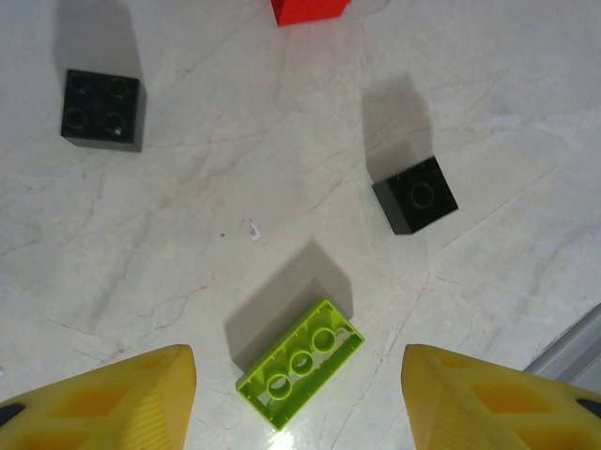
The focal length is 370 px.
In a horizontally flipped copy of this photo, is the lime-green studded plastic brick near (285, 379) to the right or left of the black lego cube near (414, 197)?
right

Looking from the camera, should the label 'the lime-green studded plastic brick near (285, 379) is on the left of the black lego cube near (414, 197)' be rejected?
no

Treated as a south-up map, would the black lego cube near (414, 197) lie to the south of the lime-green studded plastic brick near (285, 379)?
yes

